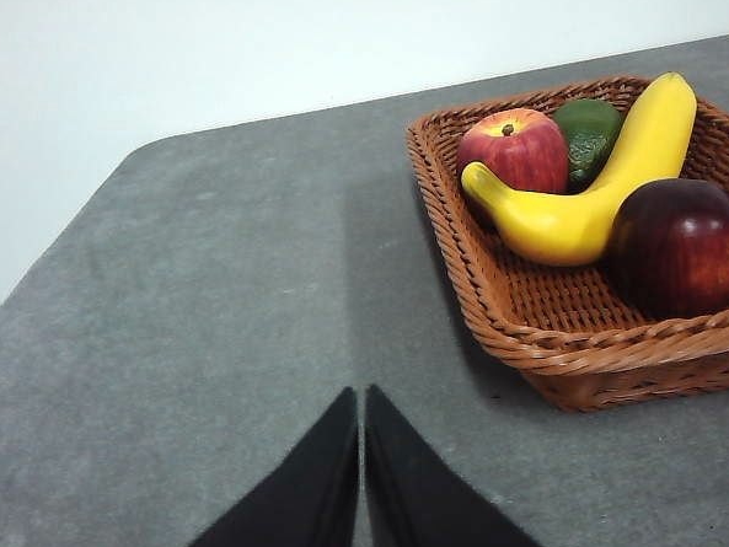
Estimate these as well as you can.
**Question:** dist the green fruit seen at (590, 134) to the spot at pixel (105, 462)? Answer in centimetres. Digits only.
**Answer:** 34.2

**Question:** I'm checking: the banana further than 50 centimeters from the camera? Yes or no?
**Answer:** No

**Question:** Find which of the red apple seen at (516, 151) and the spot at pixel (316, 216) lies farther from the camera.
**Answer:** spot at pixel (316, 216)

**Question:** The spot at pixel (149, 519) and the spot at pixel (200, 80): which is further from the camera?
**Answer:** spot at pixel (200, 80)

